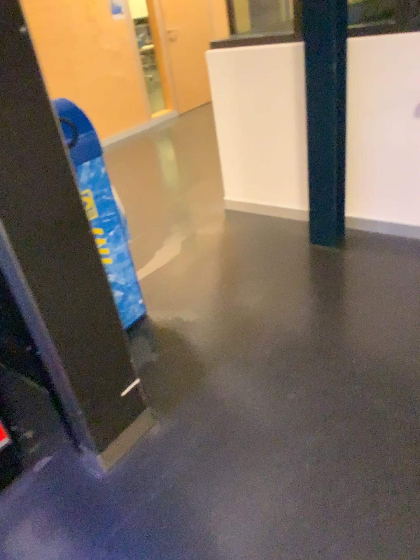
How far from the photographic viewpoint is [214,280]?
2.57m

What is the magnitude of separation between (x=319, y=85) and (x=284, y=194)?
35.6 inches

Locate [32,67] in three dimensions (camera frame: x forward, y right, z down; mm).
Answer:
(1110, -423, -495)

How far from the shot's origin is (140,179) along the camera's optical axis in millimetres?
4285

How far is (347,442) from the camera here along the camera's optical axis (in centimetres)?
156

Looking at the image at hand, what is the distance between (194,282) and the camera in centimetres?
258

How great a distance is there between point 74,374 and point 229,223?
1.98 meters

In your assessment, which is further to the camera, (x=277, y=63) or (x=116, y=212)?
(x=277, y=63)

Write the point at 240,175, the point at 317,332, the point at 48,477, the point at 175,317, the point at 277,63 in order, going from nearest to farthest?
the point at 48,477, the point at 317,332, the point at 175,317, the point at 277,63, the point at 240,175

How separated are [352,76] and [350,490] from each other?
6.61 feet

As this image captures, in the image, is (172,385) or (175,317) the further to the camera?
(175,317)

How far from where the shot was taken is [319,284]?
2.39 m

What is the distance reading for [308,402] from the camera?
174 cm

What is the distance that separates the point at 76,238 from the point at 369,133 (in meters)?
1.88

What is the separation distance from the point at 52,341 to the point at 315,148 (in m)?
1.76

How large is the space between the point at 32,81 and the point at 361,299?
170 centimetres

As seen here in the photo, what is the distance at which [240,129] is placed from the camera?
3.03 metres

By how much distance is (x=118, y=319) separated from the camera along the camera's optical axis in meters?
1.70

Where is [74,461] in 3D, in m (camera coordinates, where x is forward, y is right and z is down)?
(1.66, -0.48, 0.67)

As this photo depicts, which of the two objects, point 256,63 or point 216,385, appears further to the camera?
point 256,63

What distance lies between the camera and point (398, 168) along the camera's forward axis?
254cm

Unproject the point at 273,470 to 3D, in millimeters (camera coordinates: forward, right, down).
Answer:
(1519, 212, 645)

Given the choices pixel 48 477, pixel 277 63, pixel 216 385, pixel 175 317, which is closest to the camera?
pixel 48 477
